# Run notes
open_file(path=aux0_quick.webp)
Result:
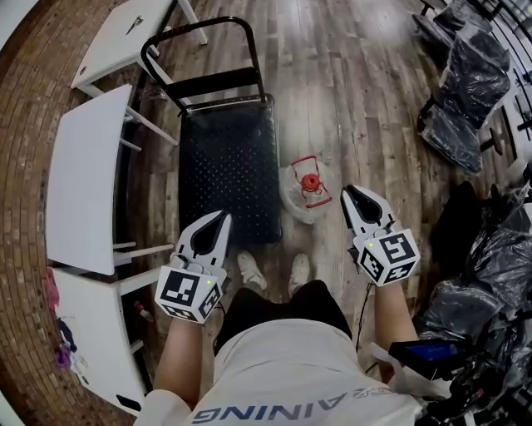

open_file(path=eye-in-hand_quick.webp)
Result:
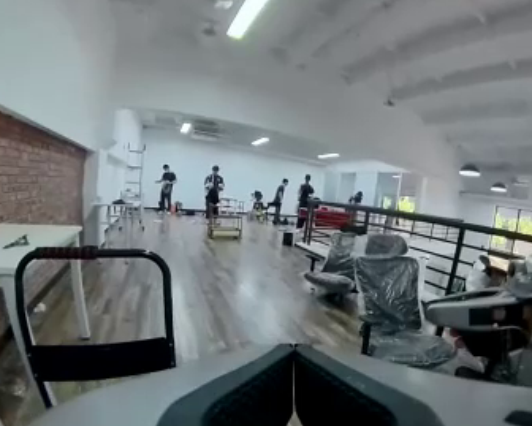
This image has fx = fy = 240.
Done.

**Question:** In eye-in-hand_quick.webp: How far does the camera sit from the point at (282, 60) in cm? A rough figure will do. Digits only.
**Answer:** 377

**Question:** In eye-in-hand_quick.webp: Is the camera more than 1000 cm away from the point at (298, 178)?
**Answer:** no

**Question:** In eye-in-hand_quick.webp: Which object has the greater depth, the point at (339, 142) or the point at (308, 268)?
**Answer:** point at (339, 142)

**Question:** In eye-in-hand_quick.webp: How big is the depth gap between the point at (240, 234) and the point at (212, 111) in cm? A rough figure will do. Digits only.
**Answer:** 139

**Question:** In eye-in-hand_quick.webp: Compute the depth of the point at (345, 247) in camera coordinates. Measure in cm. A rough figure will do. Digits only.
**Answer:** 255

